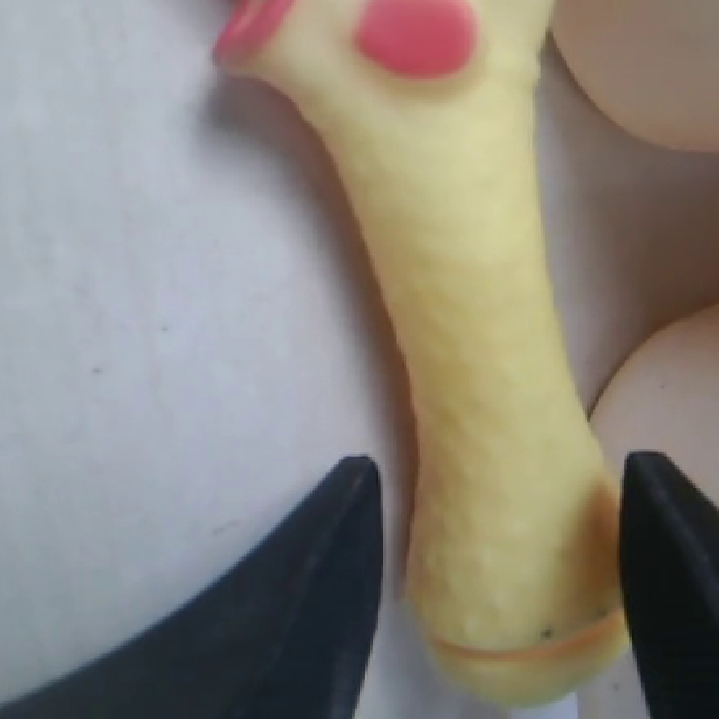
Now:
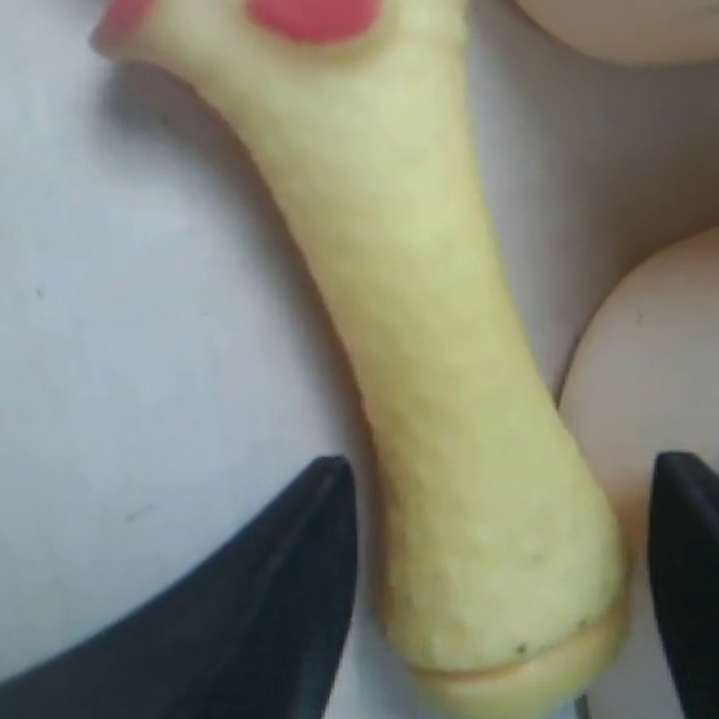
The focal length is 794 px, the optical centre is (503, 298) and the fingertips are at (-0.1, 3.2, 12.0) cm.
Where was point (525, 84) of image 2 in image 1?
[577, 154]
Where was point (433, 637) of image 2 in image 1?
[467, 618]
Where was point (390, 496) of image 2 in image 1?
[433, 487]
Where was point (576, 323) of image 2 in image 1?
[599, 378]
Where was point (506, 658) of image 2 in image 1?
[533, 641]
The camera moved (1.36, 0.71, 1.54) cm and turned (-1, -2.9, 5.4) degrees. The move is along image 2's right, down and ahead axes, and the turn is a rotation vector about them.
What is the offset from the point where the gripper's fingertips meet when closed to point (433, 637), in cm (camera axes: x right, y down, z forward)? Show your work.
Match in image 1: (467, 618)
Lens distortion: small
Corrected for the turn = (467, 618) rotated by (1, 2.9, -5.4) degrees = (537, 602)
Shift in x = 537 - 433 = 104 px
Pixels from centre = 537 - 503 = 34 px
Depth = (focal length · move right - pixels from centre · move ahead) / shift = (794 · 1.36 - 34 · 1.54) / 104 = (1079.84 - 52.36) / 104 = 1027.48 / 104 = 9.9 cm
Right of the camera = (x - centre x) · depth / focal length = (433 - 503) · 9.9 / 794 = -0.9 cm
Down from the camera = (y - centre y) · depth / focal length = (637 - 298) · 9.9 / 794 = 4.2 cm
From the fingertips = (right, down, depth) - fingertips = (-0.9, 4.2, 9.9) - (-0.1, 3.2, 12.0) = (-0.8, 1.0, -2.1) cm
Is that point where the fingertips would close? yes
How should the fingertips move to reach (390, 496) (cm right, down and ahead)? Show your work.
Match in image 1: (433, 487)
Lens distortion: small
Corrected for the turn = (433, 487) rotated by (1, 2.9, -5.4) degrees = (491, 476)
Shift in x = 491 - 390 = 101 px
Pixels from centre = 491 - 503 = -12 px
Depth = (focal length · move right - pixels from centre · move ahead) / shift = (794 · 1.36 - (-12) · 1.54) / 101 = (1079.84 - (-18.48)) / 101 = 1098.32 / 101 = 10.9 cm
Right of the camera = (x - centre x) · depth / focal length = (390 - 503) · 10.9 / 794 = -1.6 cm
Down from the camera = (y - centre y) · depth / focal length = (496 - 298) · 10.9 / 794 = 2.7 cm
From the fingertips = (right, down, depth) - fingertips = (-1.6, 2.7, 10.9) - (-0.1, 3.2, 12.0) = (-1.5, -0.5, -1.1) cm
Is that point where the fingertips would close? yes
